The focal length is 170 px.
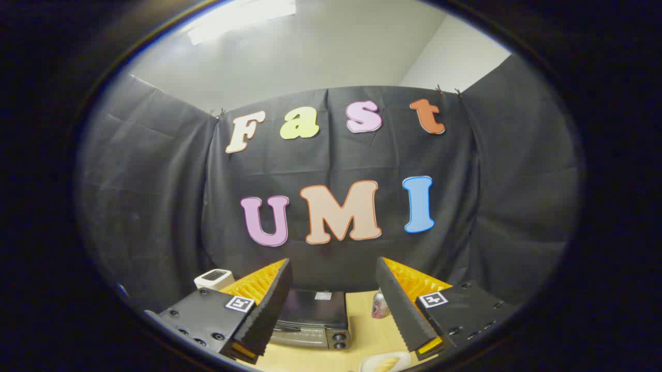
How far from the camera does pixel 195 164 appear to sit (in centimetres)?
83.0

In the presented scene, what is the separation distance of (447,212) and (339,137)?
69.7 cm

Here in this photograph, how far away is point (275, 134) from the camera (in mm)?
878

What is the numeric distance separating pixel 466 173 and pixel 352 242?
0.741 m

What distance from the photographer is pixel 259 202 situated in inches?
32.41

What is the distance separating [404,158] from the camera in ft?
2.504

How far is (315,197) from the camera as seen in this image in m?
0.775

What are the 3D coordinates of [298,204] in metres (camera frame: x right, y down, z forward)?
(-0.177, 0.066, 0.790)

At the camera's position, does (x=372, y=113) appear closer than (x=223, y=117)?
Yes

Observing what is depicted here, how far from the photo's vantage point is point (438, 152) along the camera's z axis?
749 millimetres

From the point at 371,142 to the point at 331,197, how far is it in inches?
14.60

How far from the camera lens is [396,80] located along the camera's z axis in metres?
1.371

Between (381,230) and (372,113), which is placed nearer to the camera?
(381,230)

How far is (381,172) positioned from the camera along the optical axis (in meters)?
0.763

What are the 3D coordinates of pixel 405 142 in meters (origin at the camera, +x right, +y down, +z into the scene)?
(0.357, -0.291, 0.774)

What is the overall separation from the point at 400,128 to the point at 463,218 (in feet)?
2.119

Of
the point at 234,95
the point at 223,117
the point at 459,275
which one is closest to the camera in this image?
the point at 459,275
